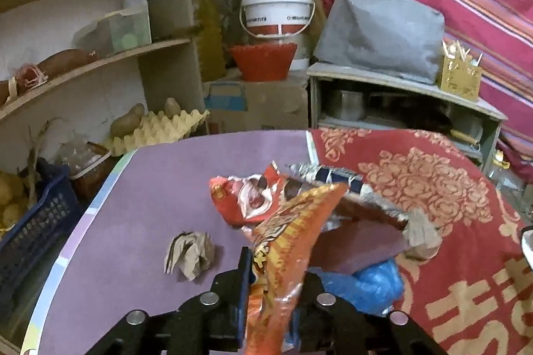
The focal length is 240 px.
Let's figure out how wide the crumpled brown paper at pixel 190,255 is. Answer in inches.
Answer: It's about 1.8 inches across.
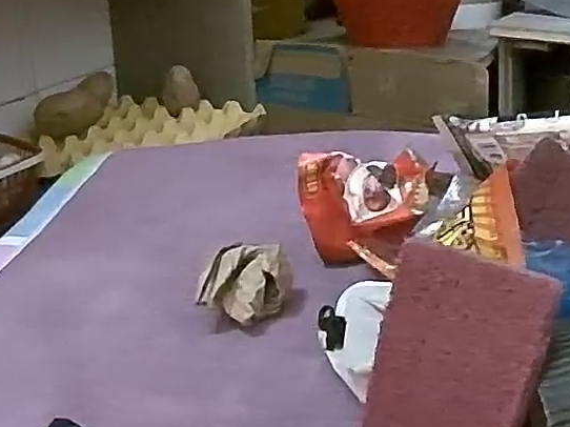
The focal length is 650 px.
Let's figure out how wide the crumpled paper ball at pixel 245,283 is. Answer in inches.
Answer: It's about 1.7 inches across.
